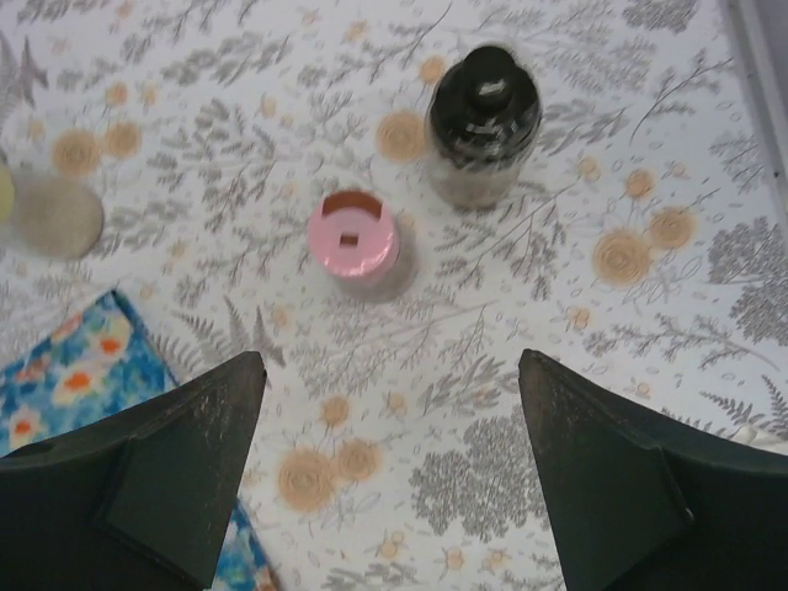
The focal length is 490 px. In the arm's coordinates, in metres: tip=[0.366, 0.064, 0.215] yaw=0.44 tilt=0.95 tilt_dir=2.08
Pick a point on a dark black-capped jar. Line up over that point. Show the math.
Dark black-capped jar: pixel (485, 110)
Going straight down, the gripper lands at: (419, 348)
Error right in the image ≈ 0.038 m
Error up in the image ≈ 0.118 m
Image right, in the arm's axes = (cos(yaw), sin(yaw)) = (cos(0.44), sin(0.44)) = (0.905, 0.426)
Image up, in the arm's axes = (-sin(yaw), cos(yaw)) = (-0.426, 0.905)
Move = error right · image right + error up · image up = 0.038 · (0.905, 0.426) + 0.118 · (-0.426, 0.905) = (-0.016, 0.123) m
New position = tip + move = (0.366, 0.064) + (-0.016, 0.123) = (0.350, 0.187) m
Distance to move = √((-0.016)² + 0.123²) = 0.124 m
Lined up to begin with (within 0.02 m)? 0.124 ≥ 0.02, so no
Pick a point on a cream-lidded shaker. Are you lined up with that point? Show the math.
Cream-lidded shaker: pixel (51, 214)
Going straight down, the gripper lands at: (419, 348)
Error right in the image ≈ -0.278 m
Error up in the image ≈ 0.098 m
Image right, in the arm's axes = (cos(yaw), sin(yaw)) = (cos(0.44), sin(0.44)) = (0.905, 0.426)
Image up, in the arm's axes = (-sin(yaw), cos(yaw)) = (-0.426, 0.905)
Move = error right · image right + error up · image up = -0.278 · (0.905, 0.426) + 0.098 · (-0.426, 0.905) = (-0.293, -0.030) m
New position = tip + move = (0.366, 0.064) + (-0.293, -0.030) = (0.073, 0.034) m
Distance to move = √((-0.293)² + (-0.030)²) = 0.295 m
Lined up (within 0.02 m)? 0.295 ≥ 0.02, so no
